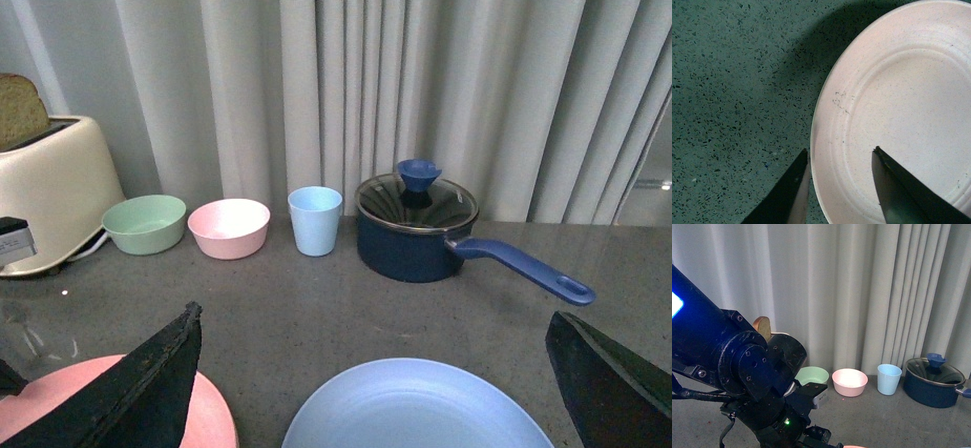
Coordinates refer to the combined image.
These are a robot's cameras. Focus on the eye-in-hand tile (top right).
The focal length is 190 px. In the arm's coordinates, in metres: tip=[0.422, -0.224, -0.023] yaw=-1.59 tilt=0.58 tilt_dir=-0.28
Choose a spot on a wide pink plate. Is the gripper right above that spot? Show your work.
Wide pink plate: pixel (906, 107)
Where the gripper would land: (822, 144)
Offset right in the image ≈ 0.079 m
Offset up in the image ≈ 0.032 m
Image right, in the arm's axes = (cos(yaw), sin(yaw)) = (cos(-1.59), sin(-1.59)) = (-0.019, -1.000)
Image up, in the arm's axes = (-sin(yaw), cos(yaw)) = (1.000, -0.019)
Move = offset right × image right + offset up × image up = 0.079 × (-0.019, -1.000) + 0.032 × (1.000, -0.019) = (0.030, -0.080) m
New position = tip + move = (0.422, -0.224) + (0.030, -0.080) = (0.452, -0.304) m
Distance to move = √(0.030² + (-0.080)²) = 0.085 m
Lined up (within 0.02 m)? 0.085 ≥ 0.02, so no
